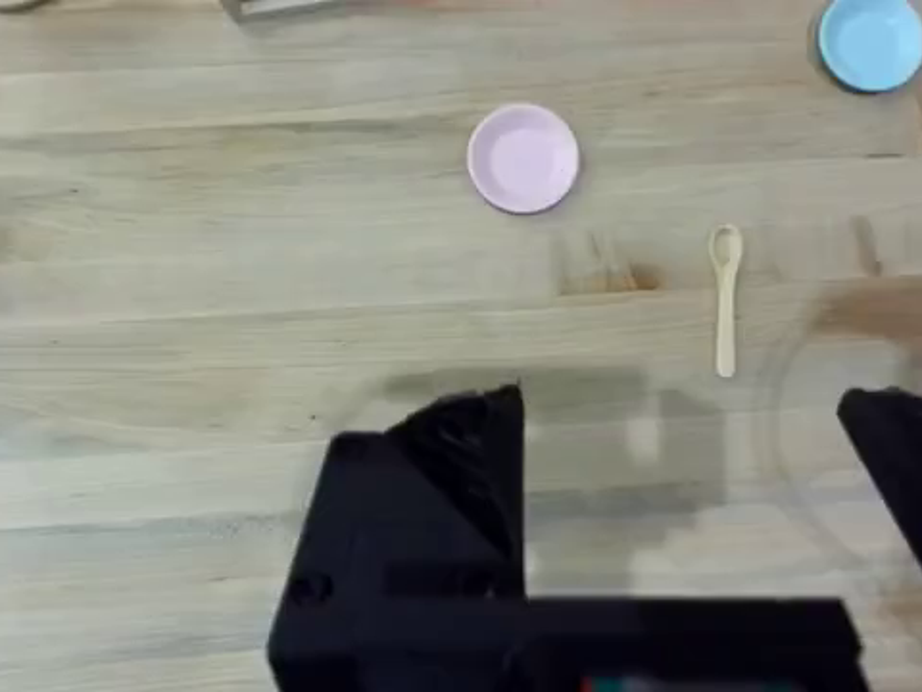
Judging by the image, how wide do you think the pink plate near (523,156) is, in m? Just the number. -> 0.079
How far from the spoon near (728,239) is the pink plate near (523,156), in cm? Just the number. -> 16.0
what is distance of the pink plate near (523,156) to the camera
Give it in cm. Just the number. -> 50.2
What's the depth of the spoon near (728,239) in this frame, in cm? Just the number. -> 50.8
